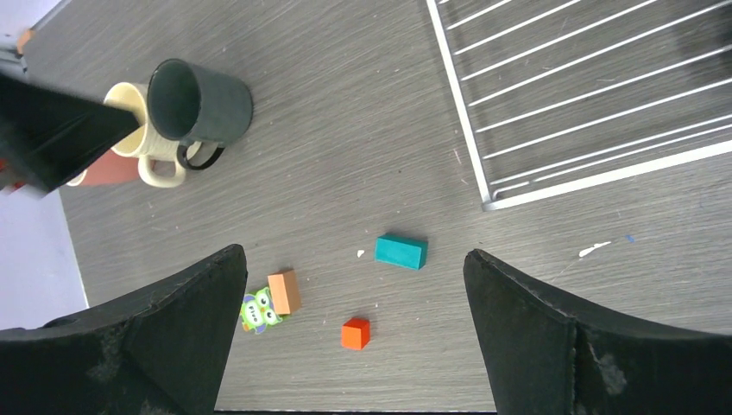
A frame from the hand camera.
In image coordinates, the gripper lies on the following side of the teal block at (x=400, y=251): left.
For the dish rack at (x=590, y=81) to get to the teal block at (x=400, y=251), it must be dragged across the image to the left.
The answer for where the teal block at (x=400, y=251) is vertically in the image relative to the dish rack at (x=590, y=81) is down.
